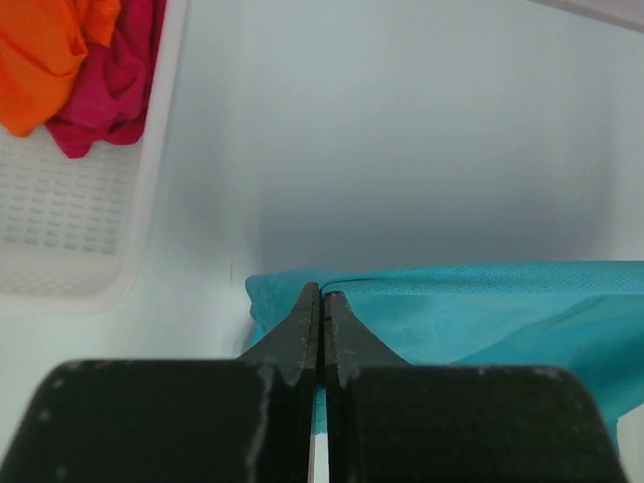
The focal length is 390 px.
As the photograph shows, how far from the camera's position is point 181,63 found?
0.399 meters

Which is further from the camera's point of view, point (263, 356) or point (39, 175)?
point (39, 175)

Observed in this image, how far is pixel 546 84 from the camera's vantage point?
0.508 meters

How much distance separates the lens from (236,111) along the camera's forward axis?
1.341 ft

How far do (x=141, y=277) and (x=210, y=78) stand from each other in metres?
0.213

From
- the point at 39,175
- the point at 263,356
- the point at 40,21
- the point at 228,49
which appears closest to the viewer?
the point at 263,356

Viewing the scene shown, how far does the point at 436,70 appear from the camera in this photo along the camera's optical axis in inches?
18.49

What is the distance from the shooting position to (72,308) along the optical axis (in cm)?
26.5

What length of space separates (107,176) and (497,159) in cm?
43.3

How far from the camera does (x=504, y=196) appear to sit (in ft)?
1.561

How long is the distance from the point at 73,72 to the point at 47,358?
246mm

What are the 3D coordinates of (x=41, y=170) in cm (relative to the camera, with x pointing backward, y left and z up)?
(-35.6, 26.0, 6.8)

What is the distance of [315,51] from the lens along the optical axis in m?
0.435

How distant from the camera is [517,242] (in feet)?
1.556

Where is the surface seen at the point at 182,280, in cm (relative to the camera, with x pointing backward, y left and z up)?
(-38.2, 13.9, -3.5)

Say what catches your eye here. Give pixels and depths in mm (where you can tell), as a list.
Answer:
- orange shirt (46,54): 268 mm
- teal cloth (473,312)

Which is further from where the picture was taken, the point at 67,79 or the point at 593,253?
the point at 593,253

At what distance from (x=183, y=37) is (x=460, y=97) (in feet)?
1.050
